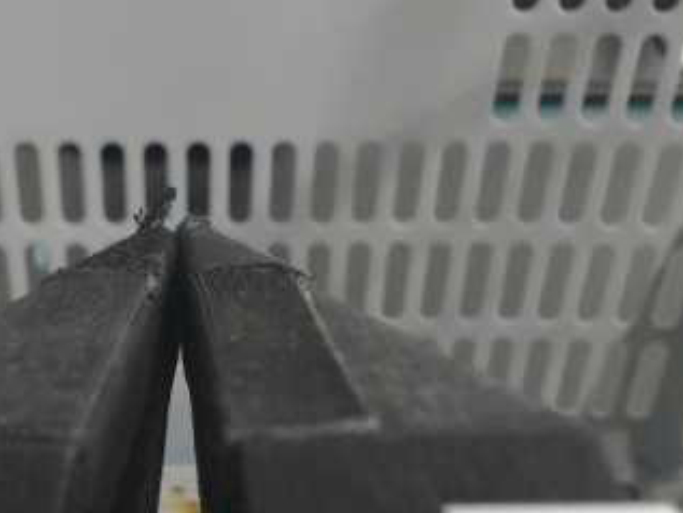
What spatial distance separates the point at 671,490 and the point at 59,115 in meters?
0.281

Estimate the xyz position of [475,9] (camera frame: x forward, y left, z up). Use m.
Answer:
(0.486, -0.047, 0.087)

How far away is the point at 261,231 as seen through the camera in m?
0.528

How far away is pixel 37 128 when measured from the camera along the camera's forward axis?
492mm

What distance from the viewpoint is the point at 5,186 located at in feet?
1.657

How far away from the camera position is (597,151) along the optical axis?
0.519 m

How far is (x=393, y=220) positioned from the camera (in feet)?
1.750

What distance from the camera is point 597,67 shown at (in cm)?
51.1

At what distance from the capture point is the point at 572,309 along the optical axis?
21.95 inches

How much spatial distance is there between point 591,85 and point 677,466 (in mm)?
157

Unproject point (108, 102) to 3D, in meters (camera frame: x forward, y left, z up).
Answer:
(0.490, 0.084, 0.056)

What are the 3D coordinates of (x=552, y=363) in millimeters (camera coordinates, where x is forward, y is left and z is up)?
(569, -85, -43)

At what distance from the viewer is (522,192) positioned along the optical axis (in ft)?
1.764

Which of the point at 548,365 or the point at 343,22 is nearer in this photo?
the point at 343,22

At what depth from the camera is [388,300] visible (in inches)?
21.87

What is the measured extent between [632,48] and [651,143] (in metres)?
0.040

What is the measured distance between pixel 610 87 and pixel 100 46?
0.186 meters

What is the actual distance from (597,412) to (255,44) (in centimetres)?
21.8

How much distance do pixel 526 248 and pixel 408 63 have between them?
98 millimetres
